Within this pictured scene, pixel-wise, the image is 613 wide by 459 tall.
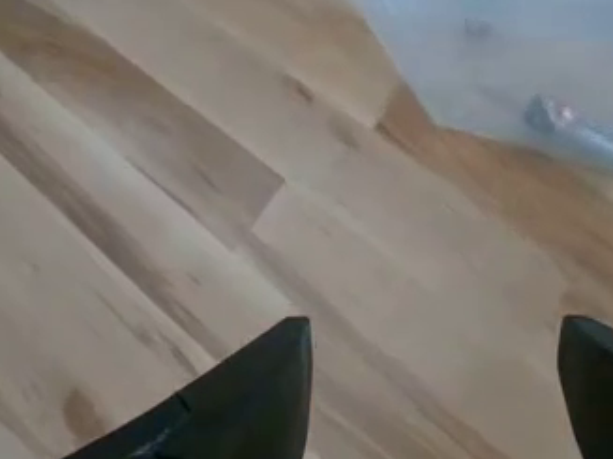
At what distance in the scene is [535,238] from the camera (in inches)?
10.00

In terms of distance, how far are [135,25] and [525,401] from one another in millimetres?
292

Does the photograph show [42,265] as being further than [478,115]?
Yes

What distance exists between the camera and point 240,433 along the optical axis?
0.070 metres

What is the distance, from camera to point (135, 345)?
31.2 centimetres

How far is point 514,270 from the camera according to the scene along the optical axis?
25.4 cm

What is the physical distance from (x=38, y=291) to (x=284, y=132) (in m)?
0.157

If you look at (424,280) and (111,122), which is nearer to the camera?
(424,280)

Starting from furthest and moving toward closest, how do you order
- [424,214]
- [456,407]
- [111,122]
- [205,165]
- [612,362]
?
[111,122] > [205,165] > [424,214] > [456,407] > [612,362]

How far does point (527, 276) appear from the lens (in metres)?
0.252

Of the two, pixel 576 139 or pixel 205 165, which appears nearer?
pixel 576 139

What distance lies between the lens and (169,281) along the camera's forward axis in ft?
1.031

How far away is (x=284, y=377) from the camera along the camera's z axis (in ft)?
0.279

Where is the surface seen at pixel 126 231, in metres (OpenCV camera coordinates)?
(-0.092, 0.001, 0.331)

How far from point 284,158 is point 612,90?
6.20 inches

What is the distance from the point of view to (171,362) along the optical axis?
11.92 inches

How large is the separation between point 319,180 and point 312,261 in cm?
4.0

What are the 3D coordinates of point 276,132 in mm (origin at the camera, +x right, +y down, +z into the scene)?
(-14, -49, 314)

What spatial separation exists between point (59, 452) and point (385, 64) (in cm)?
24.9

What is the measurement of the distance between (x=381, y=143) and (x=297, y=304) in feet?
0.284

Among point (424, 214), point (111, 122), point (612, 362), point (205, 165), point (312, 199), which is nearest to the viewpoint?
point (612, 362)

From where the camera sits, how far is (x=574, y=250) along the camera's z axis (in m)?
0.247

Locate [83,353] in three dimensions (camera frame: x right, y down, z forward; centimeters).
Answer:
(-11.1, 6.3, 32.2)
